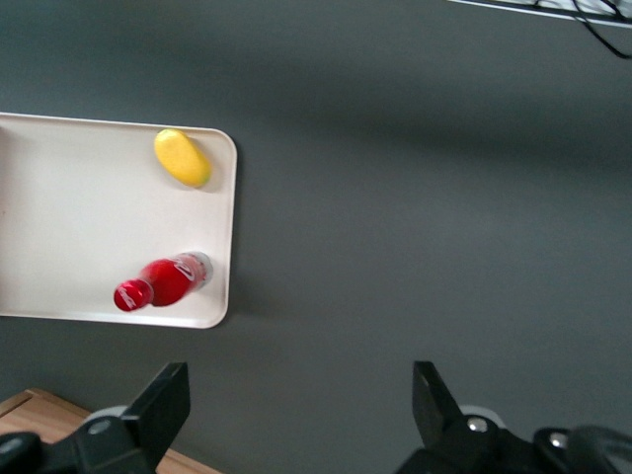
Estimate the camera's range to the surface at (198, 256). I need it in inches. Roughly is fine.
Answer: Somewhere near 20in.
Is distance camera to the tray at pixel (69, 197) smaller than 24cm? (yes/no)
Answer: no
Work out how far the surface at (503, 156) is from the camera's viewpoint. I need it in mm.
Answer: It's about 523mm away.
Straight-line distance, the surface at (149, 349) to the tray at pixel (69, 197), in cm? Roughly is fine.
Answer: Roughly 23cm.
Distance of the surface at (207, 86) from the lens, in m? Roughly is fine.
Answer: That's 0.50m.
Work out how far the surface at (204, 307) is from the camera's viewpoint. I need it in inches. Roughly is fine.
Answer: Depth: 20in.
